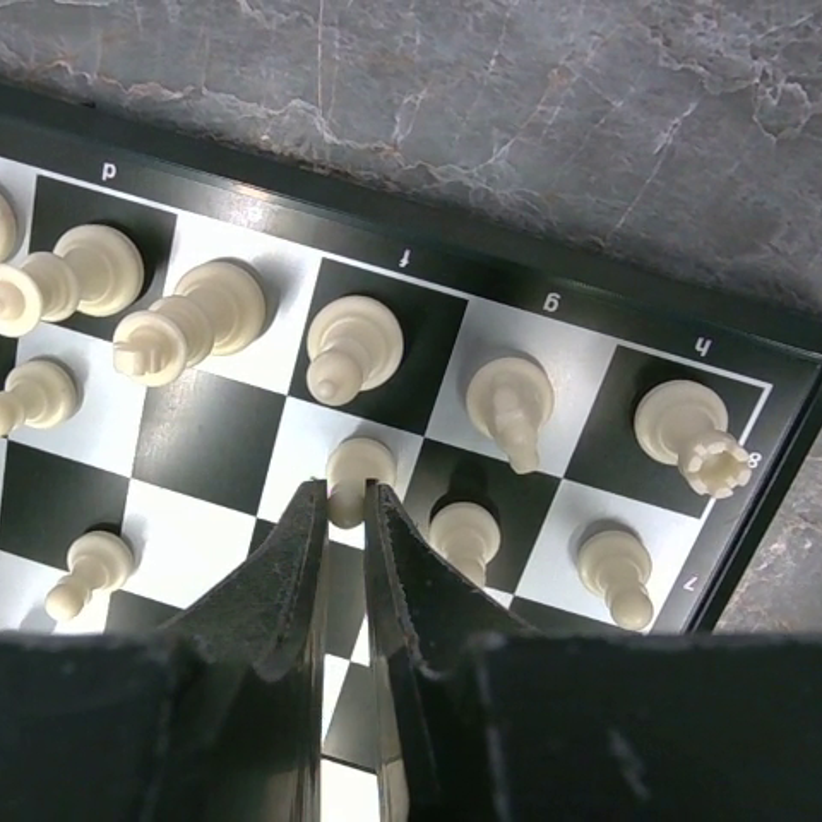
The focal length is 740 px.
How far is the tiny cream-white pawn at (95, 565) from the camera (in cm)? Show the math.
True span: about 2.4 cm
Edge pixels: (48, 613), (122, 539)
Span in the image = sqrt((122 - 48)^2 + (613 - 539)^2) = 105 px
Depth = focal length * true span / span in the image = 740 * 2.4 / 105 = 16.9 cm
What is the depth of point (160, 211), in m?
0.154
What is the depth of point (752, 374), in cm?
15.0
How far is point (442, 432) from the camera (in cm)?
16.2
